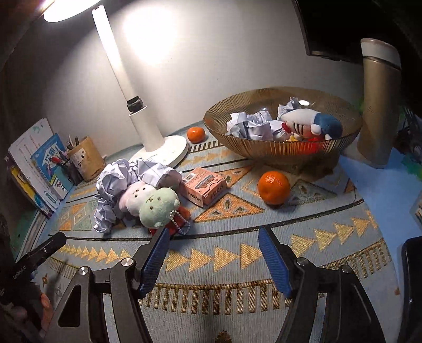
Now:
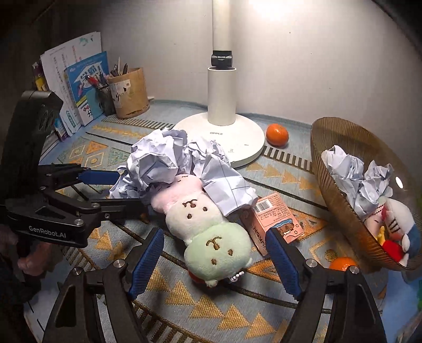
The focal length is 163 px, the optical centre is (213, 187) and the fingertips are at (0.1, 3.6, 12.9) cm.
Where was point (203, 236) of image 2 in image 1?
[145, 201]
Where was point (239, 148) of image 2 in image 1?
[169, 156]
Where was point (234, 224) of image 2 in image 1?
[162, 188]
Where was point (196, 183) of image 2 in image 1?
[140, 183]
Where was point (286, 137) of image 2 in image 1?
[203, 132]
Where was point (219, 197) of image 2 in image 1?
[150, 179]
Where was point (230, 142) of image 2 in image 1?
[162, 156]
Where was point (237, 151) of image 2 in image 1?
[168, 159]
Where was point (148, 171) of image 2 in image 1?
[109, 185]
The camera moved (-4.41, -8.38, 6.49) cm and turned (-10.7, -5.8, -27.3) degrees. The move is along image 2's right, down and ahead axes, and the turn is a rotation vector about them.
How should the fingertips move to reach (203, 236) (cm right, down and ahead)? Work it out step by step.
Same point in image 1: (145, 201)
Lens distortion: small
Corrected for the turn = (145, 201) rotated by (10.7, 5.8, 27.3) degrees = (170, 143)
Parallax in y = 143 - 236 = -93 px
Pixels from centre = 143 - 187 = -44 px
Depth = (focal length * move down - pixels from centre * move ahead) / parallax = (163 * (-8.38) - (-44) * 6.49) / (-93) = (-1365.94 - (-285.56)) / (-93) = -1080.38 / (-93) = 11.6 cm
Right of the camera ~ -0.7 cm
Down from the camera ~ 3.7 cm
From the fingertips = (right, down, depth) - fingertips = (-0.7, 3.7, 11.6) - (0.1, 3.6, 12.9) = (-0.8, 0.1, -1.3) cm
Would the fingertips close on that exact spot? yes
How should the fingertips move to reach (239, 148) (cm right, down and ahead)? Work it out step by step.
Same point in image 1: (169, 156)
Lens distortion: small
Corrected for the turn = (169, 156) rotated by (10.7, 5.8, 27.3) degrees = (211, 111)
Parallax in y = 111 - 148 = -37 px
Pixels from centre = 111 - 187 = -76 px
Depth = (focal length * move down - pixels from centre * move ahead) / parallax = (163 * (-8.38) - (-76) * 6.49) / (-37) = (-1365.94 - (-493.24)) / (-37) = -872.7 / (-37) = 23.6 cm
Right of the camera = (x - centre x) * depth / focal length = (239 - 213) * 23.6 / 163 = 3.8 cm
Down from the camera = (y - centre y) * depth / focal length = (148 - 187) * 23.6 / 163 = -5.6 cm
From the fingertips = (right, down, depth) - fingertips = (3.8, -5.6, 23.6) - (0.1, 3.6, 12.9) = (3.7, -9.2, 10.7) cm
Would the fingertips close on that exact spot? no
